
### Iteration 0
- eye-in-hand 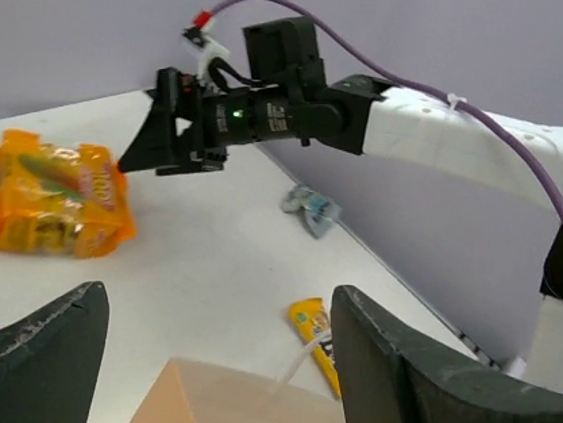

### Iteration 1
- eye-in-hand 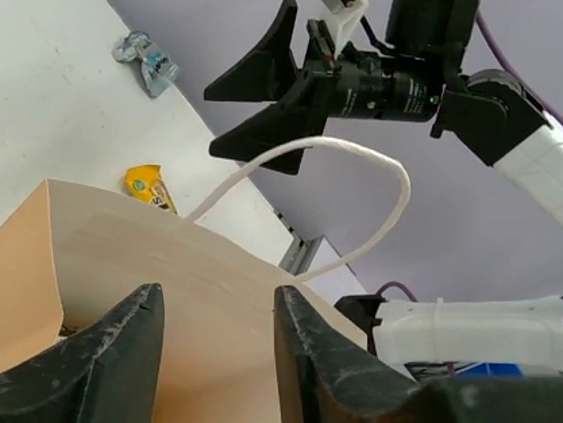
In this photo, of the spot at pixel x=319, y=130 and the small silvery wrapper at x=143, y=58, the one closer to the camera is the spot at pixel x=319, y=130.
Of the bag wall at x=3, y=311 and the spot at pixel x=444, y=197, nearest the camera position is the bag wall at x=3, y=311.
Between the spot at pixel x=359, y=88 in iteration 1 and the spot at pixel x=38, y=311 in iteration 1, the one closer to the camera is the spot at pixel x=38, y=311 in iteration 1.
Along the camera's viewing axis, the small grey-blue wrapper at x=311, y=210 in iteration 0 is 0.861 m out.
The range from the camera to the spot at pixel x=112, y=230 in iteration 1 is 0.253 m.
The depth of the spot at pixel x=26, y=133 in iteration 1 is 0.537 m.
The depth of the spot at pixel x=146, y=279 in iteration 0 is 0.652 m.
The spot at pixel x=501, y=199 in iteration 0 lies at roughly 0.809 m from the camera.
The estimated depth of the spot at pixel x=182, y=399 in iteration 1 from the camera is 0.376 m.
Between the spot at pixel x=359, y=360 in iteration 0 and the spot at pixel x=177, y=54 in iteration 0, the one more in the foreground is the spot at pixel x=359, y=360 in iteration 0.
